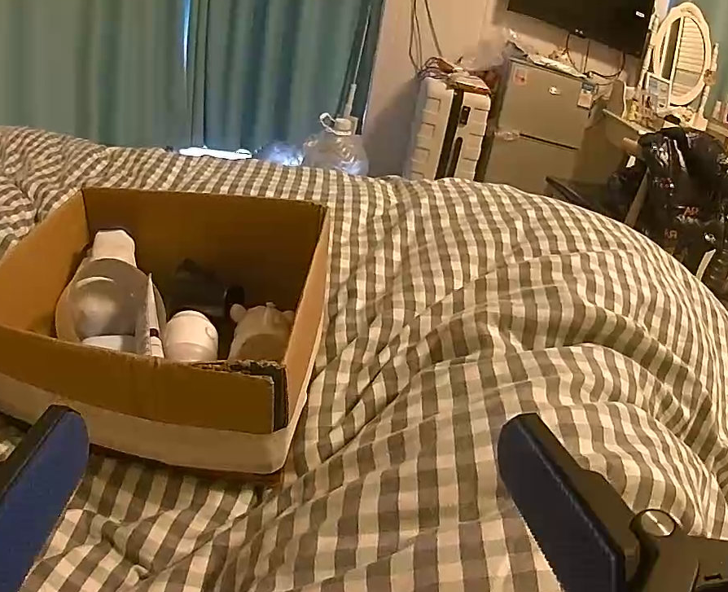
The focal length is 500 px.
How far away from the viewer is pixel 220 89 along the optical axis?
2250mm

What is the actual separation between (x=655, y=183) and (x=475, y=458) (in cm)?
142.6

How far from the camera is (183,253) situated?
0.41 metres

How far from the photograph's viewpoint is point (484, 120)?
1936 millimetres

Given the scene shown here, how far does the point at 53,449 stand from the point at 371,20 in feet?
7.91

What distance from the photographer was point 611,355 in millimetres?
315

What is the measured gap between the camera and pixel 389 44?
2.16 metres

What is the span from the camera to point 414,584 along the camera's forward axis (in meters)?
0.17

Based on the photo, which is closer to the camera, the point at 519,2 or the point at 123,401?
the point at 123,401

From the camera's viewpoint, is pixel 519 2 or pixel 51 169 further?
pixel 519 2

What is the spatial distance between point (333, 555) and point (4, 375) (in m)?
0.23

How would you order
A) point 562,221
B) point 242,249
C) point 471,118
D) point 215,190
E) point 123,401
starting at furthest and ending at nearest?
point 471,118 > point 215,190 > point 562,221 > point 242,249 > point 123,401

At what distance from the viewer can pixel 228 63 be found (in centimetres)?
218.6

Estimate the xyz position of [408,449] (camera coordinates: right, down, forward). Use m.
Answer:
(0.025, 0.081, 0.256)

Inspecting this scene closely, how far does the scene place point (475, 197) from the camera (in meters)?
0.55

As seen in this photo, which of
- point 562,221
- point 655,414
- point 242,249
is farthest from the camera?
point 562,221

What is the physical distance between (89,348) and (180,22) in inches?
88.82

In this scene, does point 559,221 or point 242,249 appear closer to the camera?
point 242,249

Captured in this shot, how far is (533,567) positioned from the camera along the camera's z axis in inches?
6.59

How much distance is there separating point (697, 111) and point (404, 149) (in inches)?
65.41

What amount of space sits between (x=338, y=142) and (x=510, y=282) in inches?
60.88

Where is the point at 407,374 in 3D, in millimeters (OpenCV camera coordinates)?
(31, 55, 349)

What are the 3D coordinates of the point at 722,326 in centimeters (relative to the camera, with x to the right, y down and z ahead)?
(39.5, 3.9, 44.6)
